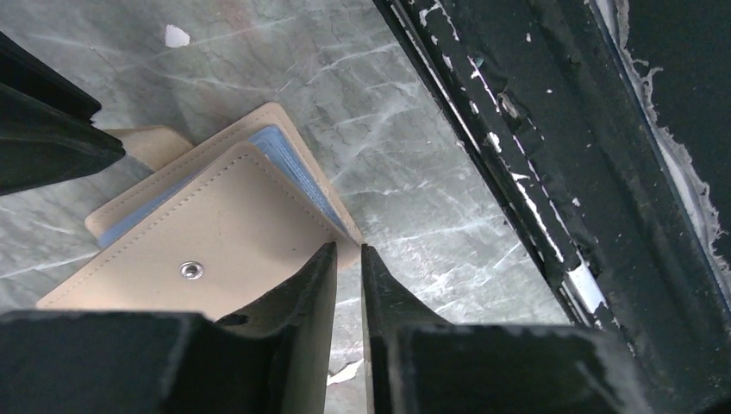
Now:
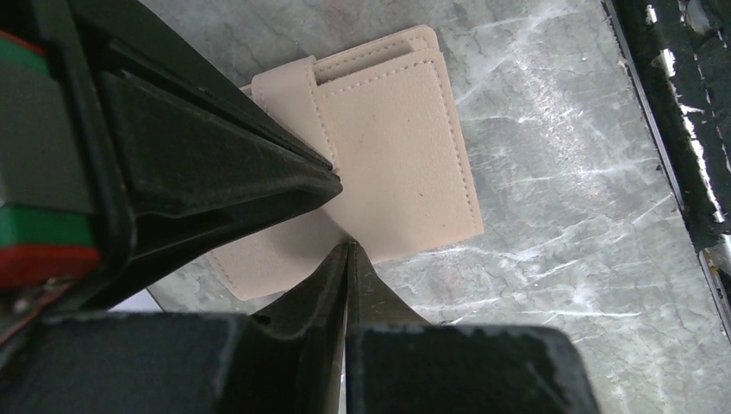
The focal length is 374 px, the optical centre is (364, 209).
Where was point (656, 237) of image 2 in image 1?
[515, 277]
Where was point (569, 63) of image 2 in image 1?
[417, 146]
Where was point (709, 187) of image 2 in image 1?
[547, 235]
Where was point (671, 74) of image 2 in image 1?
[499, 150]
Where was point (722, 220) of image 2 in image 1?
[563, 260]
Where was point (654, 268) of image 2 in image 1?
[519, 303]
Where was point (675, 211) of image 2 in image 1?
[526, 256]
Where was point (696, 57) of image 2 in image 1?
[514, 137]
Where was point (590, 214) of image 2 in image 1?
[458, 263]
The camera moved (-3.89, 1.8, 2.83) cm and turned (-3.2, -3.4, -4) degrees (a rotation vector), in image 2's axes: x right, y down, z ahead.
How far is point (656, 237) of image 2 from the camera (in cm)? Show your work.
In image 1: (515, 277)
Lens distortion: small
With the camera's turn undone = (515, 277) rotated by (3.2, 3.4, 4) degrees = (535, 268)
Parallax in x = 535 - 656 = -121 px
Pixels from centre = 535 - 364 = 171 px
Depth = (focal length * move right - pixels from centre * move ahead) / parallax = (374 * (-3.89) - 171 * 2.83) / (-121) = (-1454.86 - 483.93) / (-121) = -1938.79 / (-121) = 16.0 cm
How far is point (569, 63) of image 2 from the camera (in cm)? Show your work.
In image 1: (417, 146)
Lens distortion: small
With the camera's turn undone = (417, 146) rotated by (3.2, 3.4, 4) degrees = (446, 128)
Parallax in x = 446 - 569 = -123 px
Pixels from centre = 446 - 364 = 82 px
Depth = (focal length * move right - pixels from centre * move ahead) / parallax = (374 * (-3.89) - 82 * 2.83) / (-123) = (-1454.86 - 232.06) / (-123) = -1686.92 / (-123) = 13.7 cm
